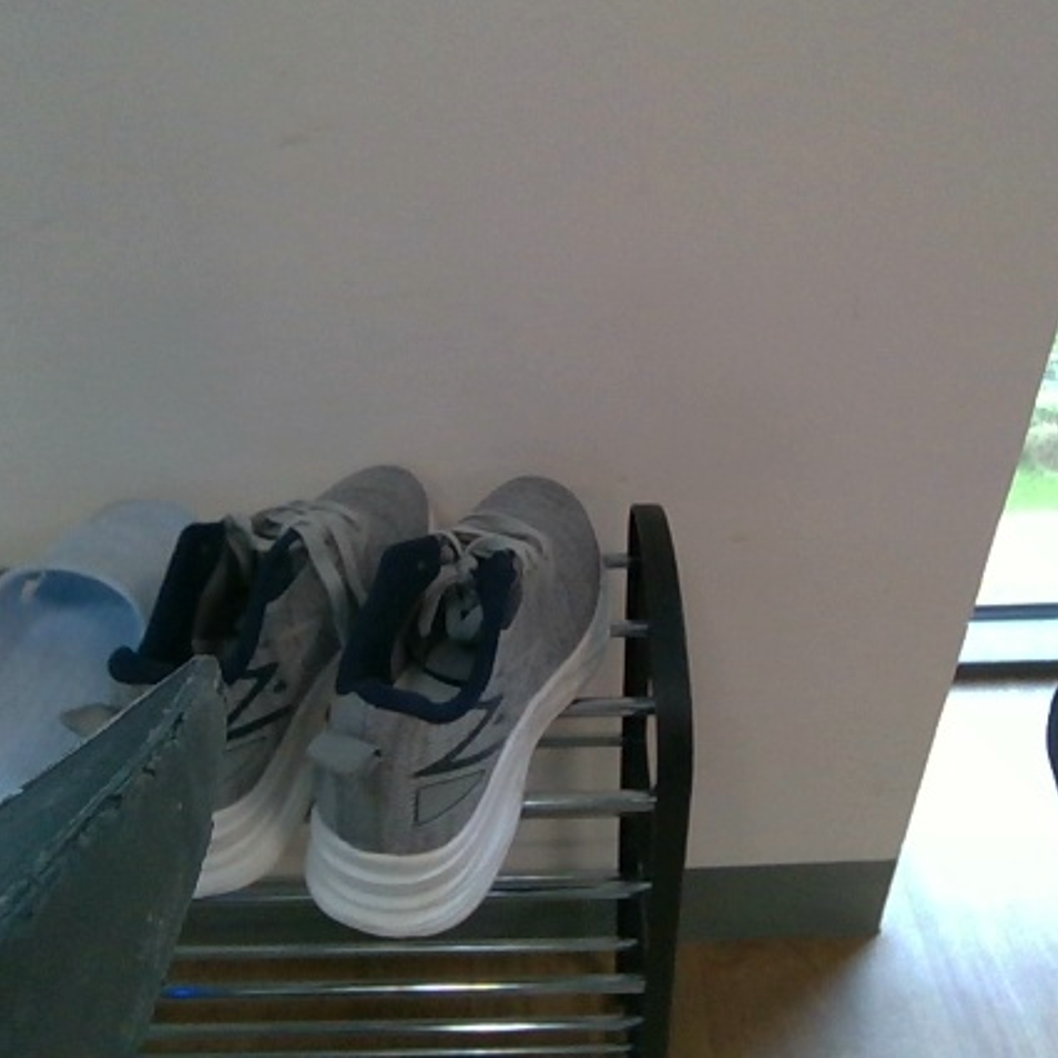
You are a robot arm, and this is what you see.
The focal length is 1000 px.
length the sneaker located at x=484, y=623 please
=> Estimated 25.2 cm.
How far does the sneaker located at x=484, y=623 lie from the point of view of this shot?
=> Somewhere near 44.3 cm.
